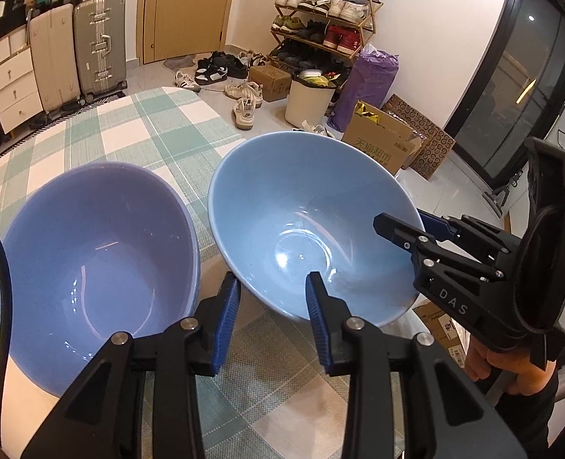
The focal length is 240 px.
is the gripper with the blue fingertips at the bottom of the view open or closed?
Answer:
It's open.
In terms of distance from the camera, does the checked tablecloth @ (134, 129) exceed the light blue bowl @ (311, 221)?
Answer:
yep
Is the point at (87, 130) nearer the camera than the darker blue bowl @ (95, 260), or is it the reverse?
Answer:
The closer one is the darker blue bowl @ (95, 260).
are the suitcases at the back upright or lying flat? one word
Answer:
upright
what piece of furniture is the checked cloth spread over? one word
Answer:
table
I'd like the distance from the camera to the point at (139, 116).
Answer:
13.3 inches or so.
